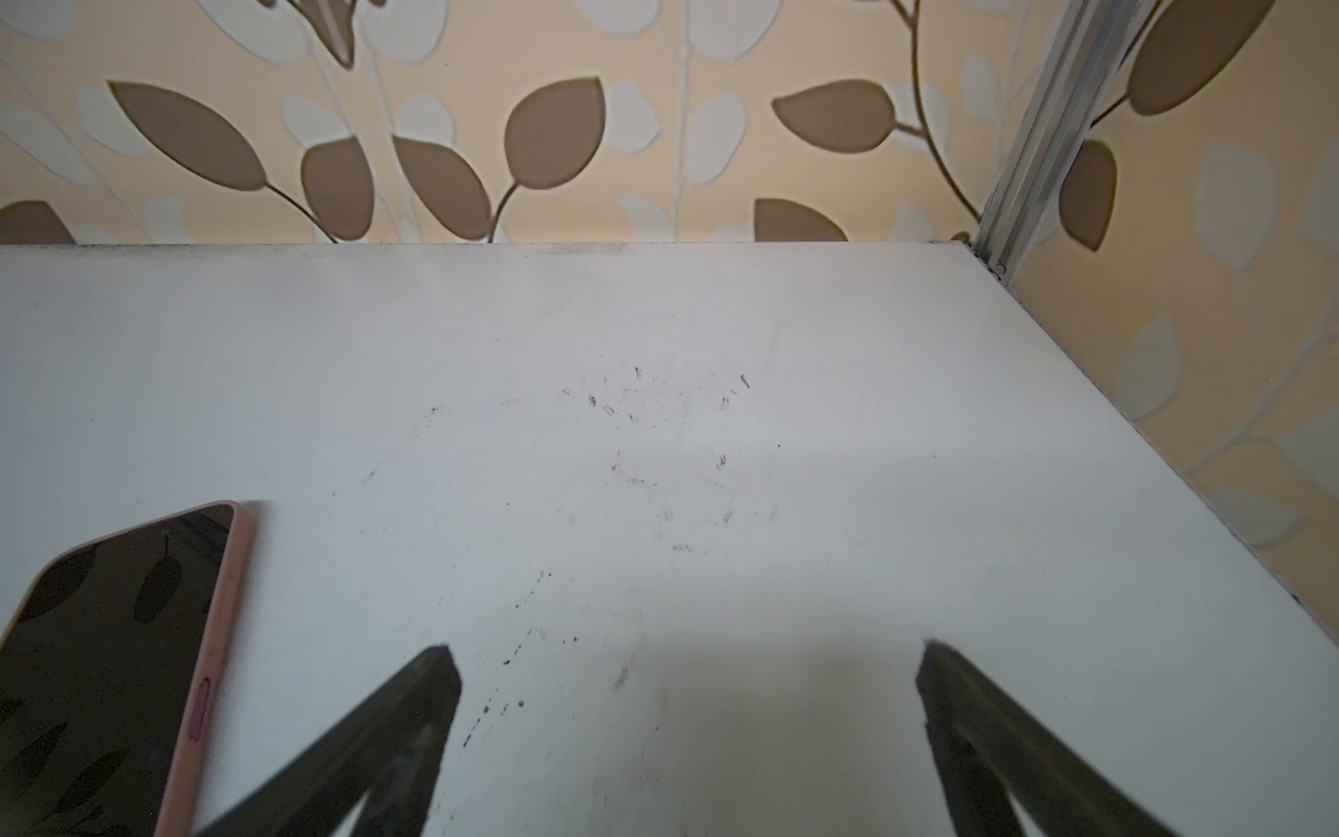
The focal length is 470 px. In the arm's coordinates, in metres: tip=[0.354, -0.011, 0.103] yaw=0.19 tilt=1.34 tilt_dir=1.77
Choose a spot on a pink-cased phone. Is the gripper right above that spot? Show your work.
Pink-cased phone: pixel (225, 594)
Spot straight below the gripper: (685, 804)
Offset right in the picture ≈ -0.199 m
Offset up in the picture ≈ 0.066 m
Picture right, in the arm's axes = (cos(yaw), sin(yaw)) = (cos(0.19), sin(0.19)) = (0.982, 0.189)
Picture up, in the arm's axes = (-sin(yaw), cos(yaw)) = (-0.189, 0.982)
Move = offset right * picture right + offset up * picture up = -0.199 * (0.982, 0.189) + 0.066 * (-0.189, 0.982) = (-0.208, 0.027) m
New position = tip + move = (0.354, -0.011) + (-0.208, 0.027) = (0.146, 0.016) m
Distance to move = sqrt((-0.208)^2 + 0.027^2) = 0.210 m
Lined up (within 0.02 m)? 0.210 >= 0.02, so no
